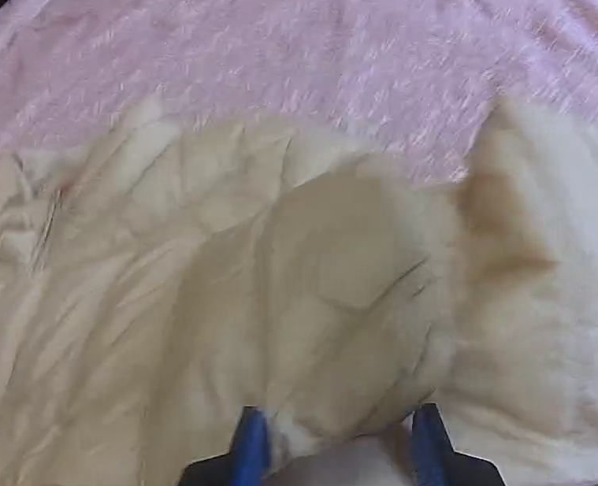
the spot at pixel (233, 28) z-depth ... 48.3 centimeters
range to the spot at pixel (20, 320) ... 22.1 centimeters
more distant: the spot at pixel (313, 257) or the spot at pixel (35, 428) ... the spot at pixel (35, 428)
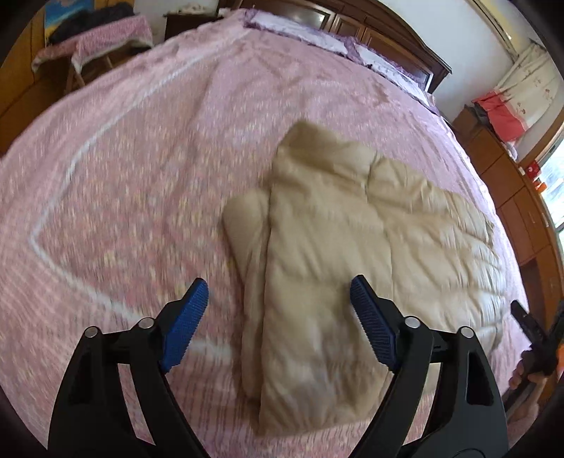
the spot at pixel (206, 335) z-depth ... 13.0 centimeters
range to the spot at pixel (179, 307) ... 8.1 centimeters
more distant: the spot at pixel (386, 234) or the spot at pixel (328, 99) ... the spot at pixel (328, 99)
